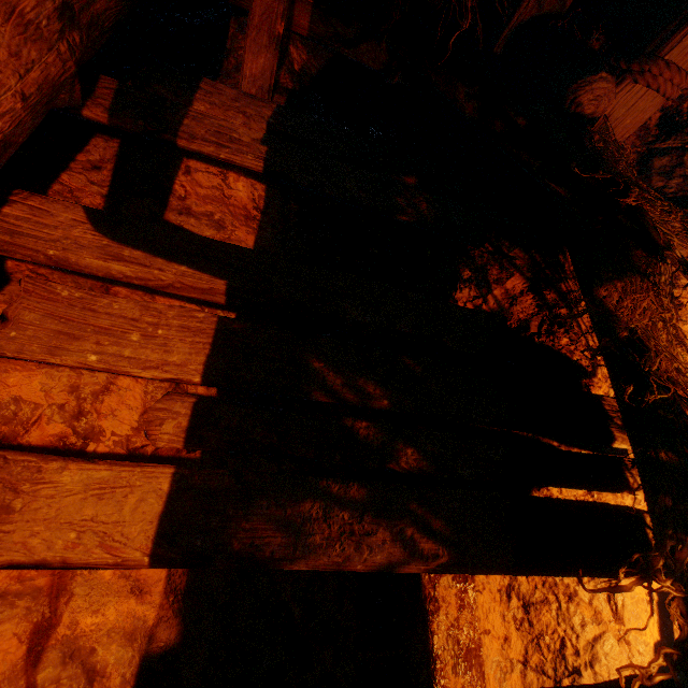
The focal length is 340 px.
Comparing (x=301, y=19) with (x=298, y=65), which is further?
(x=298, y=65)

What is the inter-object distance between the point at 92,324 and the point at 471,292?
6.16 ft

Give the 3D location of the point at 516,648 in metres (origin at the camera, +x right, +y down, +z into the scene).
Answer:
(0.81, 1.44, 1.62)

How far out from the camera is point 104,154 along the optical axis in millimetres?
1483

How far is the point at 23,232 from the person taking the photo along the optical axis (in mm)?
1063

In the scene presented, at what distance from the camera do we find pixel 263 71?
5.87ft

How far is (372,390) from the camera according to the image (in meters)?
1.25

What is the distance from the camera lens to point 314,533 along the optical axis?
99 centimetres

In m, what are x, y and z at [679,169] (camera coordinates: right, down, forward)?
(2.38, -1.24, 2.44)

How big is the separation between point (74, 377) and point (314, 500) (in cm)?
84

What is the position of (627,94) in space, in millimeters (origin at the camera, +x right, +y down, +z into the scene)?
(1608, -1419, 1953)

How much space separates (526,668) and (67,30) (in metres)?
3.22

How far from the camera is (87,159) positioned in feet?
4.74

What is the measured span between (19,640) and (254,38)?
243 cm

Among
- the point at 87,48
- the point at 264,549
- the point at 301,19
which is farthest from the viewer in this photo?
the point at 301,19

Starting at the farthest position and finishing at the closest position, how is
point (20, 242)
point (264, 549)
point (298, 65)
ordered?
point (298, 65), point (20, 242), point (264, 549)

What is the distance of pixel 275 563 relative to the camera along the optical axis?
94 cm

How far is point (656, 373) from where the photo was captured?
1283 millimetres

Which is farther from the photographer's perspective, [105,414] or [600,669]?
[600,669]

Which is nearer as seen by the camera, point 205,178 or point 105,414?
point 105,414

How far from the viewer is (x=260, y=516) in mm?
961

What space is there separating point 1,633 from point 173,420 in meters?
0.57

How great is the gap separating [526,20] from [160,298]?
2.62 meters
